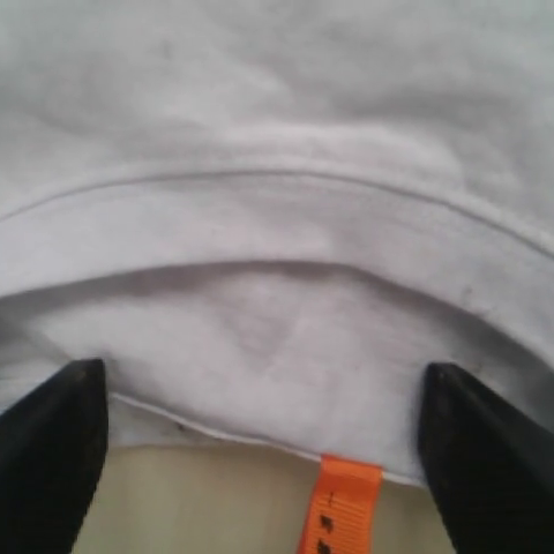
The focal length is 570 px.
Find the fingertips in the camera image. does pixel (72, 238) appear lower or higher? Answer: Pixel (72, 238) is higher in the camera image.
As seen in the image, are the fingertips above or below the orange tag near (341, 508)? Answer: In the image, the fingertips are above the orange tag near (341, 508).
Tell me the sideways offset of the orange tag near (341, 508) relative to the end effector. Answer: Centering the tool tip on the orange tag near (341, 508) calls for a sideways translation of 0.014 m to the right.
